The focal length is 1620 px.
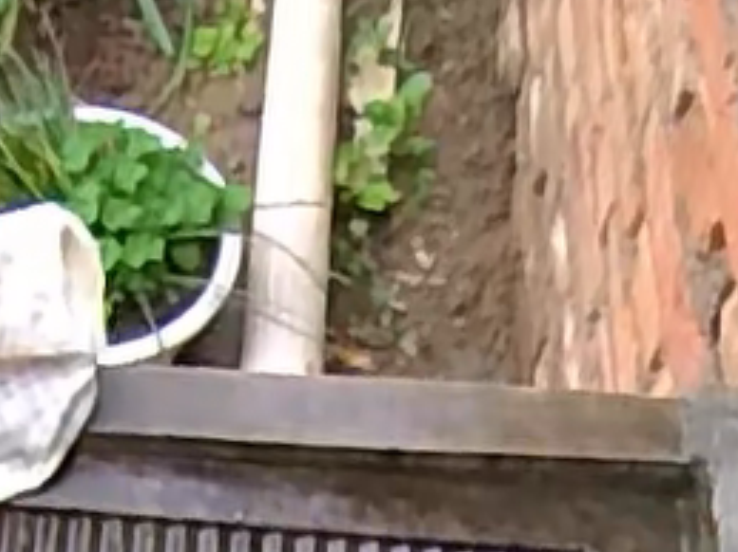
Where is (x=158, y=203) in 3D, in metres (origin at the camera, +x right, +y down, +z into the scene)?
(-0.177, -0.061, 1.353)

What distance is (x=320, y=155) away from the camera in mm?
1673

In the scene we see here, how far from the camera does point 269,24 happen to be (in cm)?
180.9

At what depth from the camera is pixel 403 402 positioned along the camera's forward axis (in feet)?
2.47

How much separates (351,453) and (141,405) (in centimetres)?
10.1

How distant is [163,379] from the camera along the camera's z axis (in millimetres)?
749

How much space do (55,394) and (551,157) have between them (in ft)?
2.91

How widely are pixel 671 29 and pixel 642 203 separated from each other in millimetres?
124

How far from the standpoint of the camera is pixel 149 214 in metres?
1.34

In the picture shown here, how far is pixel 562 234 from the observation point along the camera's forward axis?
1469mm

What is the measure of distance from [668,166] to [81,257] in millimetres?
519

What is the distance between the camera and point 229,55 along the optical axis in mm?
1817

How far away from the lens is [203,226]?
1364mm

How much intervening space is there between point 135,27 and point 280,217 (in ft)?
1.73

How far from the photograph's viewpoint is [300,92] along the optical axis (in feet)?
5.60

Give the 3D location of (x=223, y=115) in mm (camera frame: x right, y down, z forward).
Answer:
(-160, -177, 1787)

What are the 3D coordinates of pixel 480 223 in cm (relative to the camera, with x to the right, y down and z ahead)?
(11.7, -5.6, 175.9)

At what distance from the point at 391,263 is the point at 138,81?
373 millimetres
